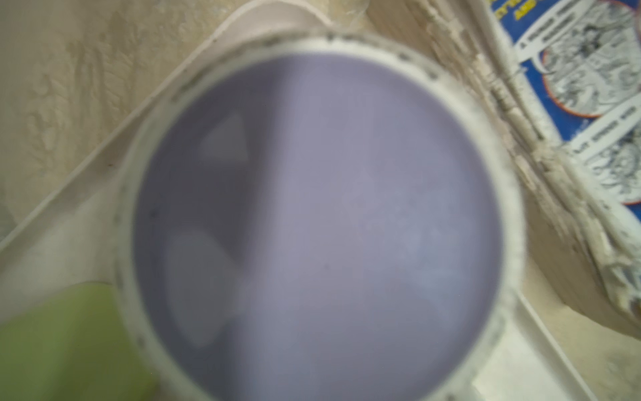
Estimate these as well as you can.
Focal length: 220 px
Find the distance between the spot at (60,330) and the camera. Measure in cm. Leave out the unit.
Answer:
10.3
Say the depth of the spot at (555,301). Measure in cm. Leave out the unit.
Answer:
13.1
Checking: how far is the spot at (467,38) from my camera right now in cm? Leave out the unit.
Answer:
8.8
how far apart the spot at (62,92) and the spot at (467,38)
Measure in cm. Leave out the unit.
Answer:
20.5
Tell me how far into the scene the spot at (515,26) sits, measured from the camera. Measure in cm. Leave out the unit.
Answer:
8.9
Is the spot at (97,169) more distant from the camera than 20 centimetres? Yes or no?
Answer:
no
